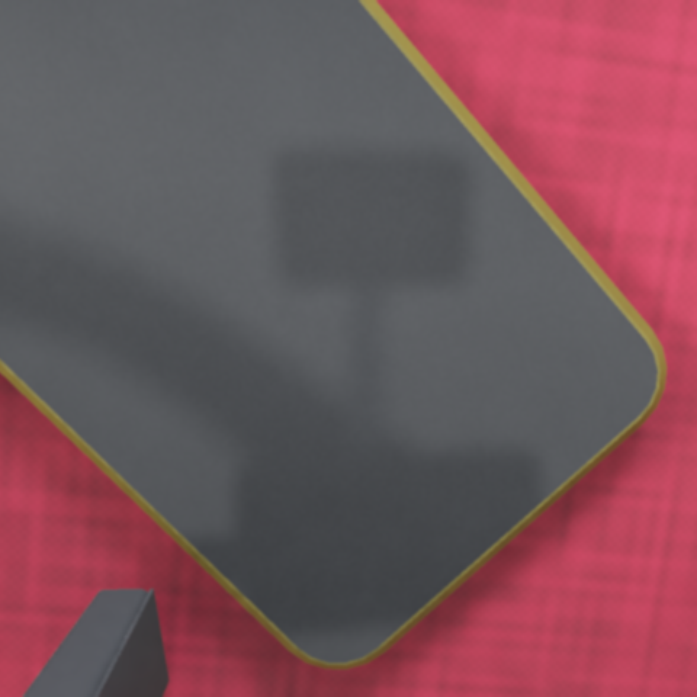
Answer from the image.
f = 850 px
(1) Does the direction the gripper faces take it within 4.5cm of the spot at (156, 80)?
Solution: no
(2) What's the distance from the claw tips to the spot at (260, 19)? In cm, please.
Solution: 9cm in a straight line.
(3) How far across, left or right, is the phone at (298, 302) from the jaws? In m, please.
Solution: I'd say 0.02m left.
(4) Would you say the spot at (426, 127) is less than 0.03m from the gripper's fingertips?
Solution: no
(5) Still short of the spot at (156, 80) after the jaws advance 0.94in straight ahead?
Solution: no
